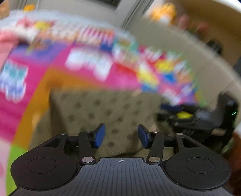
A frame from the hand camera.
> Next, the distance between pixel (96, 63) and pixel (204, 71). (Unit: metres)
0.591 m
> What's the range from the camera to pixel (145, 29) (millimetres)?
979 mm
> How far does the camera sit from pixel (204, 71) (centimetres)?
50.3 cm
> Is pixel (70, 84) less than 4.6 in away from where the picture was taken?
Nope
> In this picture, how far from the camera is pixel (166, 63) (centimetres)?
66.7 cm
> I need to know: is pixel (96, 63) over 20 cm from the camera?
Yep
